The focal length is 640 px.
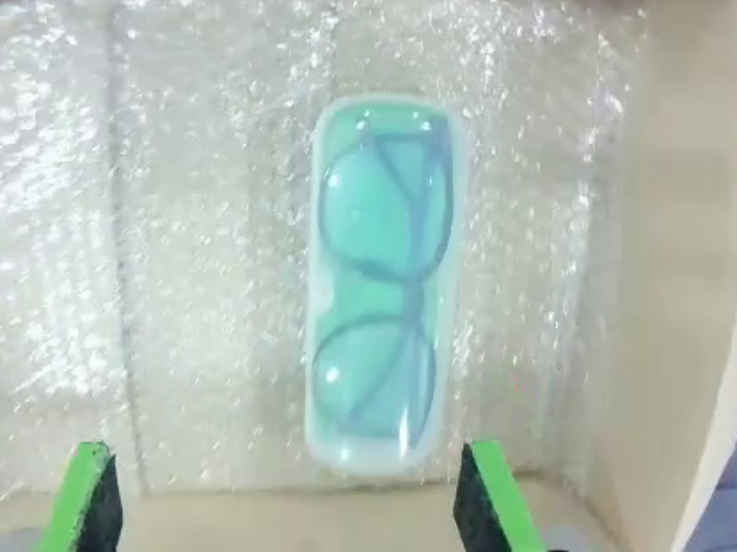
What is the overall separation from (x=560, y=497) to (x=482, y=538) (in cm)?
20.2

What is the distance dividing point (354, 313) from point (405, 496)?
108mm

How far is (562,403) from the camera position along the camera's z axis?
301mm

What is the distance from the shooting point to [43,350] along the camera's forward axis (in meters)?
0.265

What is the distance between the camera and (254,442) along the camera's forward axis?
293mm

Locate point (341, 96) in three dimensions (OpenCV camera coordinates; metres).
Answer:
(-0.010, -0.071, 0.248)

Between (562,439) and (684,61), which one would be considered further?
(562,439)

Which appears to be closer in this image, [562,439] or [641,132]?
[641,132]

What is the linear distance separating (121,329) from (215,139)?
9.4 centimetres

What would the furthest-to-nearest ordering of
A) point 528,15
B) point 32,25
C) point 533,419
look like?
point 533,419
point 528,15
point 32,25

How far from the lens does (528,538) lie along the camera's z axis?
0.106 m

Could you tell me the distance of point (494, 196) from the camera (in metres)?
0.270

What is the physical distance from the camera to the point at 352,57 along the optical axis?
0.244 metres

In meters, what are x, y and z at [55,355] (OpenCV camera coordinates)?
(-0.142, 0.036, 0.267)

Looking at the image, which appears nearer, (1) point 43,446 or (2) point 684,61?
(2) point 684,61

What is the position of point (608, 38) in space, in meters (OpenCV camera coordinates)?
(0.104, -0.102, 0.250)

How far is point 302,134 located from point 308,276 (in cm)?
6.0

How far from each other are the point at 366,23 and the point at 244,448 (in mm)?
198

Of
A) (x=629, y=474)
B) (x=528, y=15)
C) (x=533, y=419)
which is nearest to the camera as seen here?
(x=528, y=15)

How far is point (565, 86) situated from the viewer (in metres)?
0.258

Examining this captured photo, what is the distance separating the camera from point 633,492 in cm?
26.6

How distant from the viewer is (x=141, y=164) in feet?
0.807

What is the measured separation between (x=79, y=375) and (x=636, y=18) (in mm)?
292
